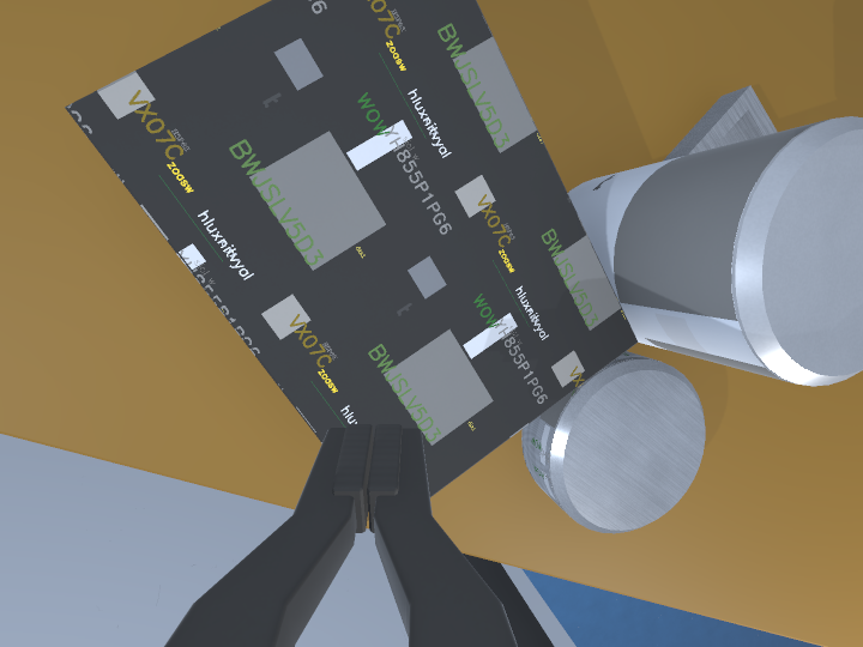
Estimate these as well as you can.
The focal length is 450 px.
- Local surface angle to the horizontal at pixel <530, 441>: 90 degrees
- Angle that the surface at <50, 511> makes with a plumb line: 0 degrees
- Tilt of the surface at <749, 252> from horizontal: 45 degrees
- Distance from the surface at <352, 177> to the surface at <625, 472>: 174 mm
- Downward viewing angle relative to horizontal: 72 degrees
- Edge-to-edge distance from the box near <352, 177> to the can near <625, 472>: 20 mm
